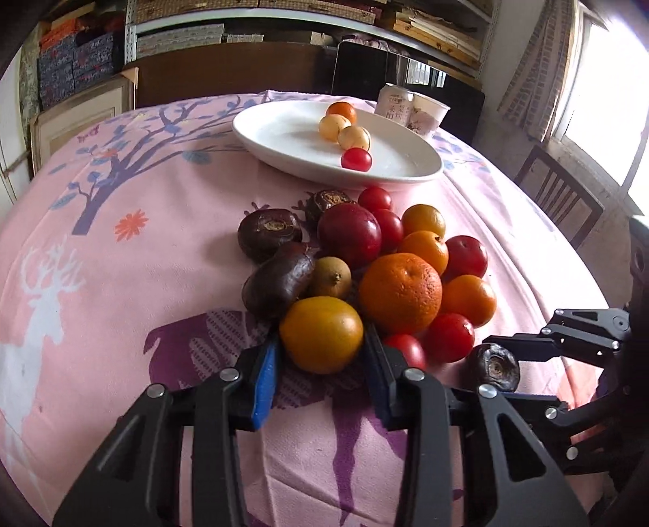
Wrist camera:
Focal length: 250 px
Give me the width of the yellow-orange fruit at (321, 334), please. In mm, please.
35
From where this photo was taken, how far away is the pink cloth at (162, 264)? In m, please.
0.142
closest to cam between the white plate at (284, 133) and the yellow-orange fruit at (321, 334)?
yellow-orange fruit
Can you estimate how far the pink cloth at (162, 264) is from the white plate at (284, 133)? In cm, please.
23.3
